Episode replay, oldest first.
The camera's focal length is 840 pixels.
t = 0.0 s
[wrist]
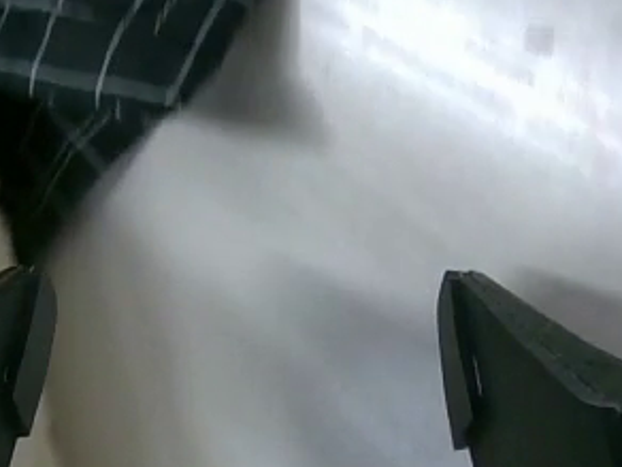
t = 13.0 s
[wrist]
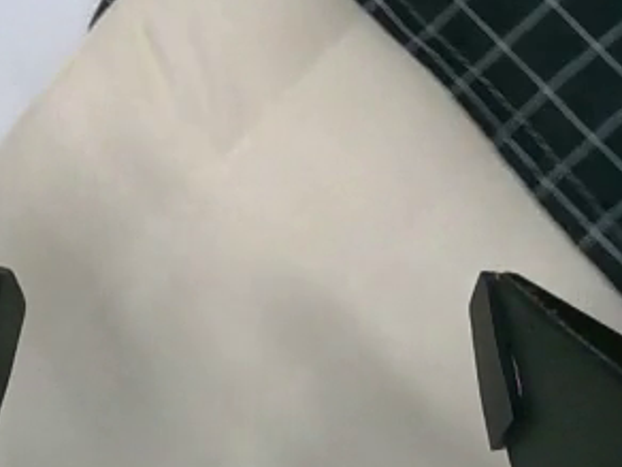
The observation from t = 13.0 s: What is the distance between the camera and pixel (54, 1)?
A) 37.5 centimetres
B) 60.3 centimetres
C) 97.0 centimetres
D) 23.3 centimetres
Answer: A
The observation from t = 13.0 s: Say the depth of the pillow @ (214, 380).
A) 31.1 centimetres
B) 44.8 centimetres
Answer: A
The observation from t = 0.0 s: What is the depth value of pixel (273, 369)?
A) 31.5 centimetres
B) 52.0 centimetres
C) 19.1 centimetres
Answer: C
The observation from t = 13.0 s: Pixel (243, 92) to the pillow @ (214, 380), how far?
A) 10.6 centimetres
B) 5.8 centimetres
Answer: A
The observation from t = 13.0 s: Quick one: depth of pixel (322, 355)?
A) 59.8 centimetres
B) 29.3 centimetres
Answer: B
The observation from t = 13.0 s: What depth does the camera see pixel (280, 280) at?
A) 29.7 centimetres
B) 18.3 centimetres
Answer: A
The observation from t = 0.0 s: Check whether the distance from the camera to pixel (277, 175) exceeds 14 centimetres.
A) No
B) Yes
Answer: B
